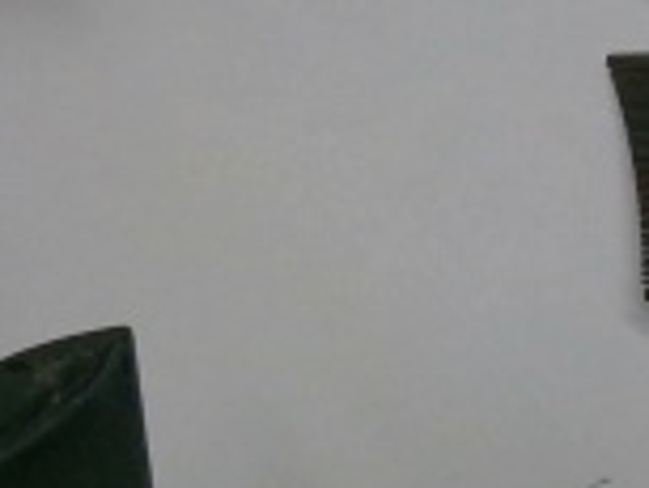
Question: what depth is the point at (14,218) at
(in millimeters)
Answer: about 239 millimeters

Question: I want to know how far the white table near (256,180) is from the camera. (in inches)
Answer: about 9.6 inches

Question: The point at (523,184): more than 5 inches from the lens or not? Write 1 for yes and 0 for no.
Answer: 1

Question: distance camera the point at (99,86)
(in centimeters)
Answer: about 27.7 centimeters

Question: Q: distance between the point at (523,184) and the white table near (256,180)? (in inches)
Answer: about 2.7 inches

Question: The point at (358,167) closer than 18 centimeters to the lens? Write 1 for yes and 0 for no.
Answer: 0

